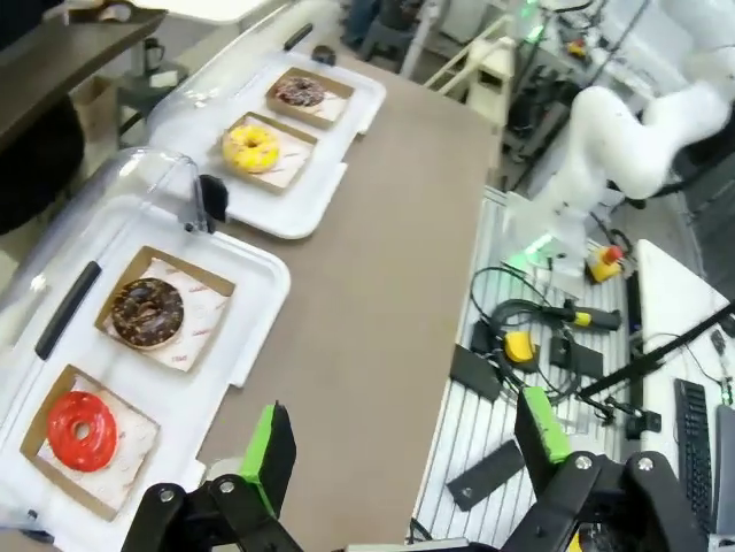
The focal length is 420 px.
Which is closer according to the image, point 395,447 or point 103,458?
point 103,458

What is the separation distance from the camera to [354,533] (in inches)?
16.79

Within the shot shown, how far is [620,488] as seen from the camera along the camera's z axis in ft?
0.27

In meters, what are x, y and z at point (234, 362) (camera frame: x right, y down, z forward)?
(-0.159, 0.098, 0.480)

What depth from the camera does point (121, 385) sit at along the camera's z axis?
42.6 centimetres

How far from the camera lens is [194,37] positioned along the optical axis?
2.04 meters

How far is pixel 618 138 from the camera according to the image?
1.984 feet

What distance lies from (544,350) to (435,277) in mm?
346

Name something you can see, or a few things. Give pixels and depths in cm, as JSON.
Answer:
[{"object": "red donut", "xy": [83, 431], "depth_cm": 36.4}]

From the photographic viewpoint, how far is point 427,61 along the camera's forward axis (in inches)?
109.05

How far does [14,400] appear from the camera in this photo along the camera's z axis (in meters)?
0.23

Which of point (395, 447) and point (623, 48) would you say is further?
point (623, 48)

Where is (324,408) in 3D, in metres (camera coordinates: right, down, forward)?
(-0.051, 0.156, 0.493)

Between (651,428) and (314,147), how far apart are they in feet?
2.88

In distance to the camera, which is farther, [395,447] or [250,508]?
[395,447]

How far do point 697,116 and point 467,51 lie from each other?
163.1 centimetres

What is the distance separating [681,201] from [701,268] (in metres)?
0.71

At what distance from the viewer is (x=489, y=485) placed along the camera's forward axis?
0.62 m
